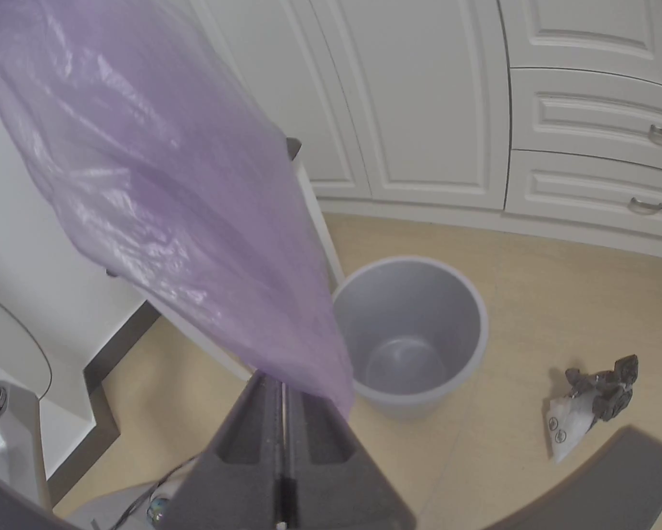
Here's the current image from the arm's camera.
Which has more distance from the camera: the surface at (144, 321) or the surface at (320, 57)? The surface at (144, 321).
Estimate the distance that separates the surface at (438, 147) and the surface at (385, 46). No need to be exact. 28 cm.
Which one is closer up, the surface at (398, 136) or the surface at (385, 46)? The surface at (385, 46).
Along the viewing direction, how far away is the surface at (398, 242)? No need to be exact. 79 cm.
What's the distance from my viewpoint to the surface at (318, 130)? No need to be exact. 71 cm.
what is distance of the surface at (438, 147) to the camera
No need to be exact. 59 cm.
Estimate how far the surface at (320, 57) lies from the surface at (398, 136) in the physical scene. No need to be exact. 30 cm.
